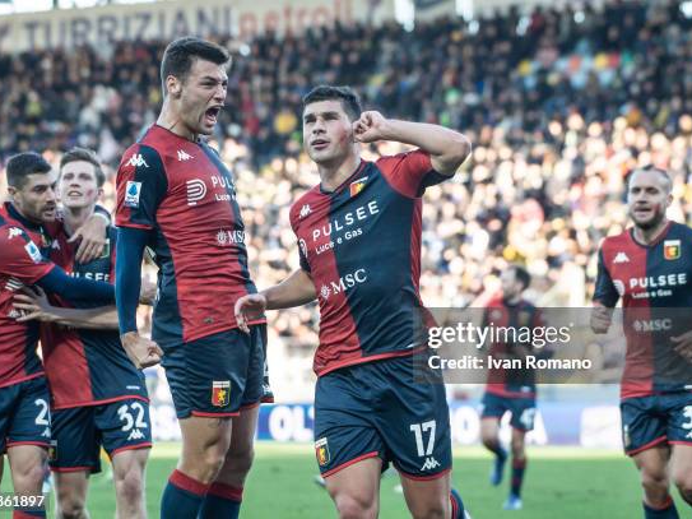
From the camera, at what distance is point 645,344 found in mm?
16565

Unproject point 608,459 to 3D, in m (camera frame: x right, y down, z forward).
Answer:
(3.18, 2.43, 30.69)

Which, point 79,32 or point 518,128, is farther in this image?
point 79,32

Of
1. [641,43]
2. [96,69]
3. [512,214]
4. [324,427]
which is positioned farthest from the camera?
[96,69]

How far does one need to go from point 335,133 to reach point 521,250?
26.6 meters

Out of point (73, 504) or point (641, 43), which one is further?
point (641, 43)

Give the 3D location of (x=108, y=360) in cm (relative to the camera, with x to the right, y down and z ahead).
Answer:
(-140, 59, 1493)

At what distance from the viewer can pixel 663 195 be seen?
1671 centimetres

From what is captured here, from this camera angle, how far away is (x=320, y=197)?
42.5ft

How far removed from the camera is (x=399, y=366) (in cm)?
1240

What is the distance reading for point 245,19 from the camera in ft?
204

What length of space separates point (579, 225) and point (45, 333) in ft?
80.9

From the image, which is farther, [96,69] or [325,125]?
[96,69]

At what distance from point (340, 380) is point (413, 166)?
1119 mm

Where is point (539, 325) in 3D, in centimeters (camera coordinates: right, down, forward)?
(128, 44, 1677)

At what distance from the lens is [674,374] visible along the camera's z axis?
16.2 metres

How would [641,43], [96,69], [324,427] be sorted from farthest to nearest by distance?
1. [96,69]
2. [641,43]
3. [324,427]

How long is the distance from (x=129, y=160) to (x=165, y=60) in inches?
27.0

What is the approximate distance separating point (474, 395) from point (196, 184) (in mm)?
23091

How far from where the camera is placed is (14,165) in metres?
14.6

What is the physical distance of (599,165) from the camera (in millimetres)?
41286

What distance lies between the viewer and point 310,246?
1289 cm

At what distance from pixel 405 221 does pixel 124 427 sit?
2.78 m
